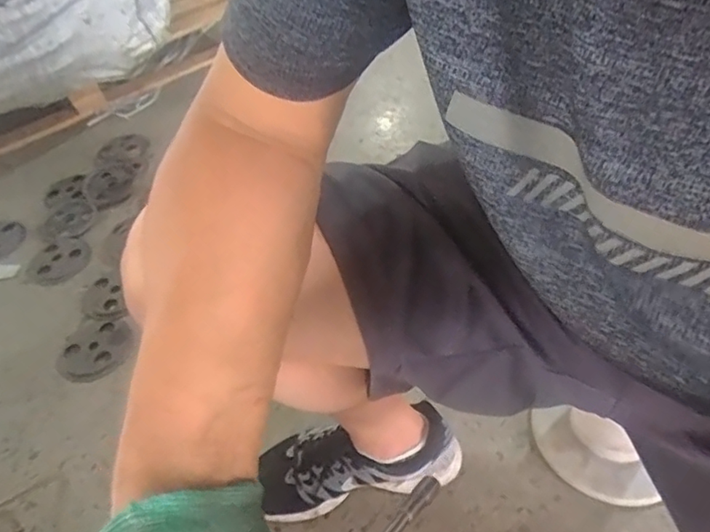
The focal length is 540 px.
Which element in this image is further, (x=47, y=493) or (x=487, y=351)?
(x=47, y=493)

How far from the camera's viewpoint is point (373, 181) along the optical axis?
0.436 m

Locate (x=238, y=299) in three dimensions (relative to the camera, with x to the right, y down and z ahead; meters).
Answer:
(-0.061, 0.017, 0.283)

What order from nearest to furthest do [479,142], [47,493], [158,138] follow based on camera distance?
[479,142], [47,493], [158,138]

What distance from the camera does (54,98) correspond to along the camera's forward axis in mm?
1340

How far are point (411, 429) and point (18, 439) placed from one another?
61.0cm

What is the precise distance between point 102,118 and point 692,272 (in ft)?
5.033

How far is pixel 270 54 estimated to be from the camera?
0.291 metres

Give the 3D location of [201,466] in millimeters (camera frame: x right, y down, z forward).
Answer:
(-69, 90, 243)

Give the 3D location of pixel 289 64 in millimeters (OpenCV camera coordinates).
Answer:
(-35, -109, 292)

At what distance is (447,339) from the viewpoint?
44.6 cm

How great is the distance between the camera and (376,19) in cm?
27.6

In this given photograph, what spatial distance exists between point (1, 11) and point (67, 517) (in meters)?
0.949

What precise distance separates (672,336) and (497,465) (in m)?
0.543

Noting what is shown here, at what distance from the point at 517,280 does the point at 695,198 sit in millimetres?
216

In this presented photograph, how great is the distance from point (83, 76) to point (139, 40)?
186 millimetres

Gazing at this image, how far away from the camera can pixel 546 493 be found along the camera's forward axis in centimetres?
70.0

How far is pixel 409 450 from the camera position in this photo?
64.9 cm

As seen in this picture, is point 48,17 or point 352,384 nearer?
point 352,384

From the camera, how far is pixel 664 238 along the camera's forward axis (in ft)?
0.761

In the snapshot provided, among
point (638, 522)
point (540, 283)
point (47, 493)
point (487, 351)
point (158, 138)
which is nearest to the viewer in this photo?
point (540, 283)

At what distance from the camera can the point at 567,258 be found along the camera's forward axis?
279mm

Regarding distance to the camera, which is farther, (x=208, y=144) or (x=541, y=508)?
(x=541, y=508)
